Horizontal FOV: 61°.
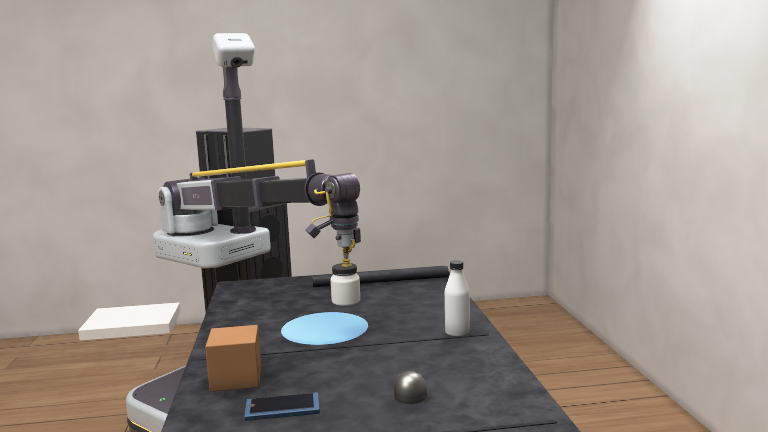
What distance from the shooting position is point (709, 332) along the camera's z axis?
2.463m

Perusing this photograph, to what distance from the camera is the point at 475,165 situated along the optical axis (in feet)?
12.648

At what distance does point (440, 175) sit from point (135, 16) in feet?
6.135

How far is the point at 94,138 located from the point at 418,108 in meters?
1.783

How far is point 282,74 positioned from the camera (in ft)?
11.828

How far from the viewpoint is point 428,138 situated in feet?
12.419

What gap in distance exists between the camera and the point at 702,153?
7.999ft

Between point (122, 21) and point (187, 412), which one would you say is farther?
point (122, 21)

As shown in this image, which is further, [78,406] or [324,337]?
[78,406]

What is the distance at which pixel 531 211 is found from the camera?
3.959 m

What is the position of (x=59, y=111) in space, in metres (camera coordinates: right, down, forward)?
(-1.728, -0.556, 3.489)

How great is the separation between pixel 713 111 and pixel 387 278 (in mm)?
1351

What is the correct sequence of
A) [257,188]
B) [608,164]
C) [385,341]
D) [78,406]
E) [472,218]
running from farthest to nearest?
1. [472,218]
2. [608,164]
3. [78,406]
4. [257,188]
5. [385,341]

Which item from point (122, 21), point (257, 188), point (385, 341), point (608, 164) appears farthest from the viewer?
point (122, 21)

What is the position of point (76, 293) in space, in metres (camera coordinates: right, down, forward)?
(-1.732, 0.437, 3.692)

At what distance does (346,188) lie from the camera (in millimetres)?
1517

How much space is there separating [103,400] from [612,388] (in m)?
2.245

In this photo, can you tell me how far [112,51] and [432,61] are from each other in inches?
67.95

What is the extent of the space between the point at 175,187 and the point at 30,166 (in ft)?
5.796

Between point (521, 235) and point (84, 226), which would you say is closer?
point (84, 226)

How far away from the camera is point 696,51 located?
2.436m

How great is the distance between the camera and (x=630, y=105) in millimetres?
2939

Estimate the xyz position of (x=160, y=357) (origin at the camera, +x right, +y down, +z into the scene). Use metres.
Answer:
(-1.144, 0.724, 3.353)
